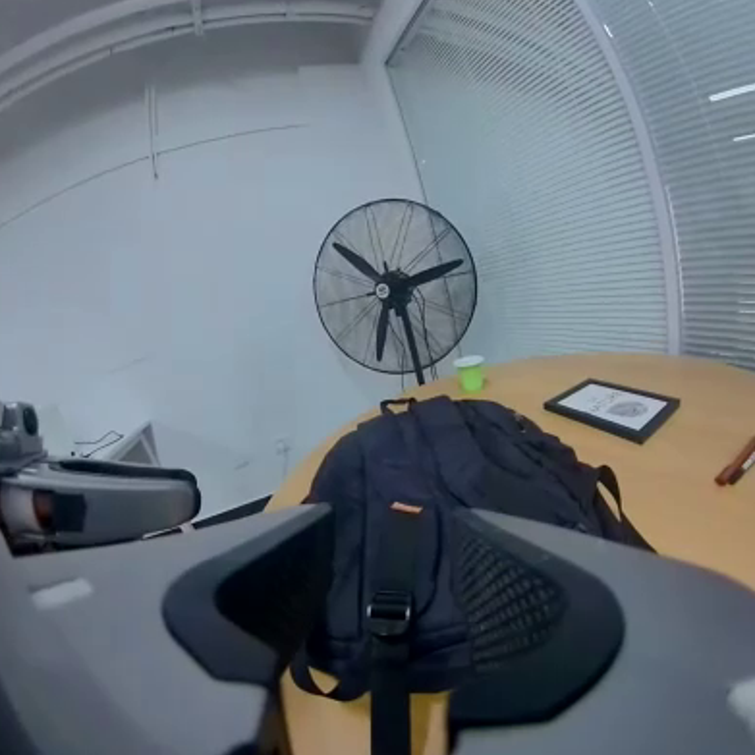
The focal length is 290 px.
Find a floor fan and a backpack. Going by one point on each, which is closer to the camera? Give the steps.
Floor fan: pixel (394, 269), depth ≈ 125.1 cm
Backpack: pixel (394, 634), depth ≈ 15.7 cm
Depths: 15.7 < 125.1
Closer: backpack
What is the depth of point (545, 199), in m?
0.838
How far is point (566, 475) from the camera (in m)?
0.272
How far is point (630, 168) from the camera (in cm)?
55.3
